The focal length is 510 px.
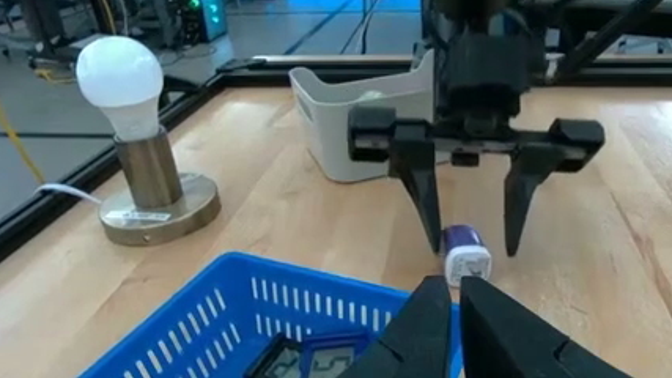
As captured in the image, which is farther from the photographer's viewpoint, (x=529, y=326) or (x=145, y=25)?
(x=145, y=25)

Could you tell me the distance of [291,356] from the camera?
30.9 cm

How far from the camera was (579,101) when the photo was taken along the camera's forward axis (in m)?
0.700

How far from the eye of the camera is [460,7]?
1.094 ft

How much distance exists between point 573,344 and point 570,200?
0.435 m

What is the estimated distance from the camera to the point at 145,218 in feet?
1.559

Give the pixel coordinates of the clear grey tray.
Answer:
[329,140]

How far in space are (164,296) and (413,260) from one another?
0.632 feet

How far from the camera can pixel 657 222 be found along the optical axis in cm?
41.2

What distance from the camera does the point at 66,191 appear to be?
534 mm

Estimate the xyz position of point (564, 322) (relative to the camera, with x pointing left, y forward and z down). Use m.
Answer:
(-0.154, 0.325, 0.090)

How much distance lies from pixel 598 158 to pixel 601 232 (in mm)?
156

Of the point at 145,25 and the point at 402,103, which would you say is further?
the point at 145,25

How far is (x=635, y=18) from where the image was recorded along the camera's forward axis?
0.715 metres

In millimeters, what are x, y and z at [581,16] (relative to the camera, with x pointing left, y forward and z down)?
(-533, 1056, -376)

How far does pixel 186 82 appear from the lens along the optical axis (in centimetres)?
81.4

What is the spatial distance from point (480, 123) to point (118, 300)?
0.299 metres

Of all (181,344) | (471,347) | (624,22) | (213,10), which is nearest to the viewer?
(471,347)
